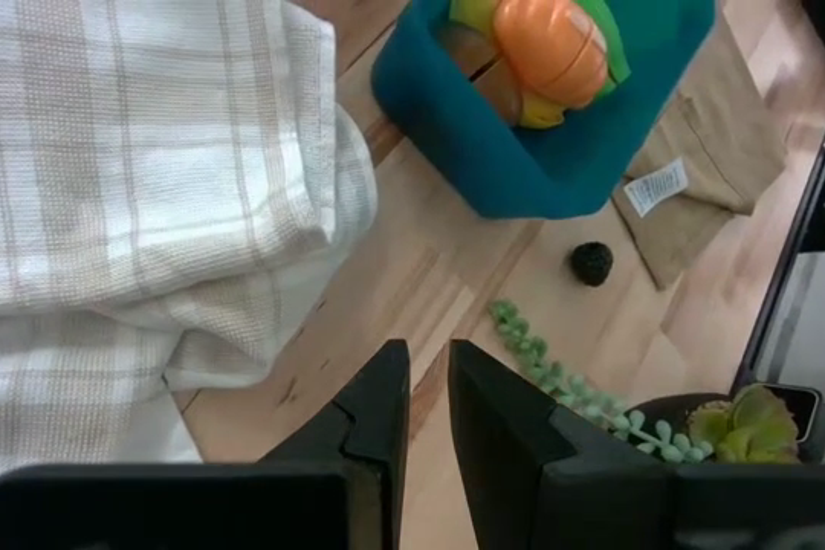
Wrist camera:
Would turning the camera left reduce the error in centring the tan cloth at pixel column 715, row 130?
No
Suppose the tan cloth at pixel column 715, row 130 gets bumped rightward in the photo. Does that move it toward the centre?
No
